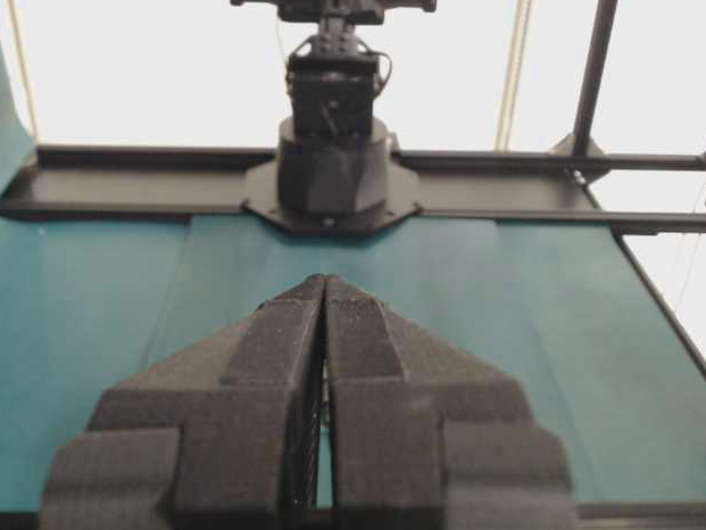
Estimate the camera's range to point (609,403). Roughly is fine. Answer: Relative to the camera, point (609,403) sits at a depth of 19 inches.
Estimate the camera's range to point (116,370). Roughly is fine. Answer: Relative to the camera, point (116,370) sits at a depth of 19 inches.
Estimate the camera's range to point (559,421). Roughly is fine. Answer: Relative to the camera, point (559,421) sits at a depth of 18 inches.
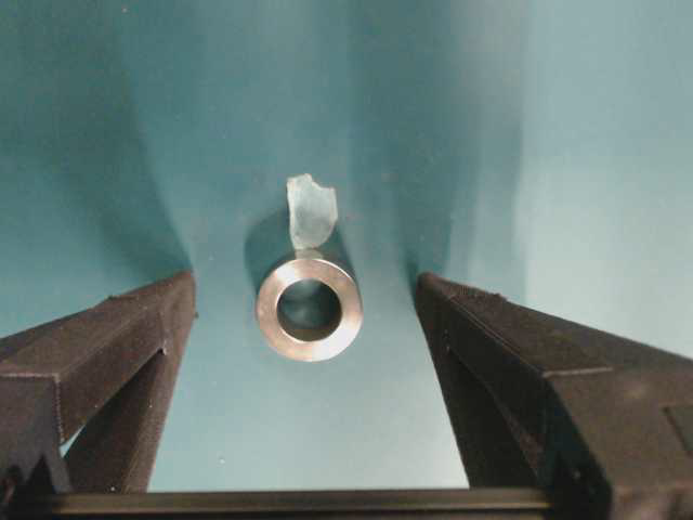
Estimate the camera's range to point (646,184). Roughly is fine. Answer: Relative to the camera, point (646,184) sits at a depth of 6 inches.
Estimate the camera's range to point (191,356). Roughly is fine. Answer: Relative to the camera, point (191,356) sits at a depth of 6 inches.
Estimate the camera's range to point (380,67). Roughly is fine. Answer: Relative to the camera, point (380,67) sits at a depth of 6 inches.
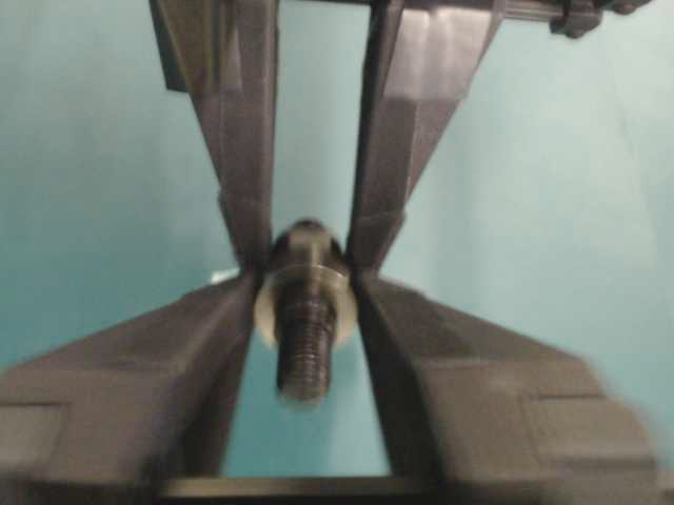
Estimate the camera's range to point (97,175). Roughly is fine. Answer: Relative to the camera, point (97,175) sits at a depth of 9 inches.
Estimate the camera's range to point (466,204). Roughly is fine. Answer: Relative to the camera, point (466,204) sits at a depth of 10 inches.
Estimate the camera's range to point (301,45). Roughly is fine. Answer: Relative to the camera, point (301,45) sits at a depth of 11 inches.
